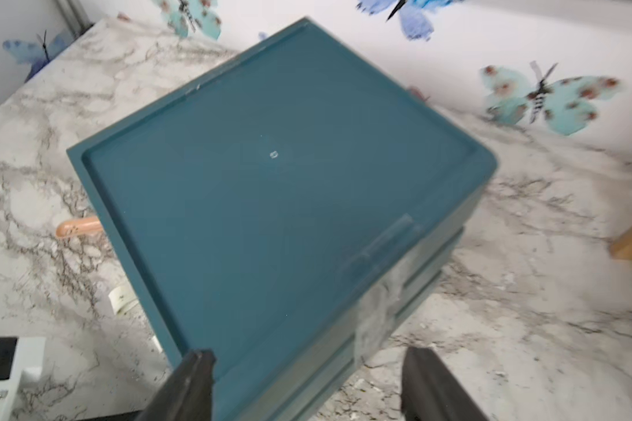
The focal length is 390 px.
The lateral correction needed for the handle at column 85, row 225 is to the left.
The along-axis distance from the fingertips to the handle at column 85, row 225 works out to 311 millimetres.
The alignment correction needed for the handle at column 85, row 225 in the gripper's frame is 256 millimetres to the left and 187 millimetres down.
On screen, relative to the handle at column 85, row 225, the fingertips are lower.
